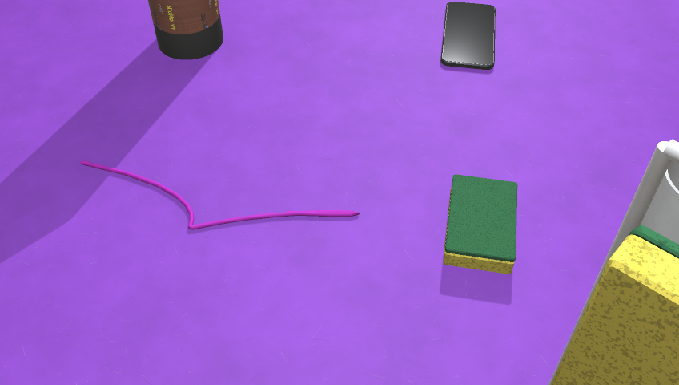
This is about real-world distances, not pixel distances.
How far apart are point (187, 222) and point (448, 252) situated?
0.896 ft

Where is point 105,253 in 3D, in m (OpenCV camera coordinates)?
(-0.237, 0.061, 0.723)

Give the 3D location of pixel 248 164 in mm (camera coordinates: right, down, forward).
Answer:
(-103, -32, 809)

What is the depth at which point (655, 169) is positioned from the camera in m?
0.266

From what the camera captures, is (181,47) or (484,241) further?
(181,47)

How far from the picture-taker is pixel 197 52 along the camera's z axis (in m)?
0.934

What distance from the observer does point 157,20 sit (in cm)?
90.8

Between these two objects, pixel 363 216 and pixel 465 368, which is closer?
pixel 465 368

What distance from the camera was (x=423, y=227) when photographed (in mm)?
746

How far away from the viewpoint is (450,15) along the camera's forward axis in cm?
99.4

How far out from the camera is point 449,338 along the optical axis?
2.153 feet

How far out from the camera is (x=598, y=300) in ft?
0.969

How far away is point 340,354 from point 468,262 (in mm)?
159

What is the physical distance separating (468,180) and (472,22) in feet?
1.053

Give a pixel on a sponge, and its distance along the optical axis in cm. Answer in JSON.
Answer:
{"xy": [481, 224], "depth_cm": 71.4}

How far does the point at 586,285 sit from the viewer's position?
69.6 centimetres

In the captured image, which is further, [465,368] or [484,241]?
[484,241]

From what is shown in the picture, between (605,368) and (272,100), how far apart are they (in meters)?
0.631
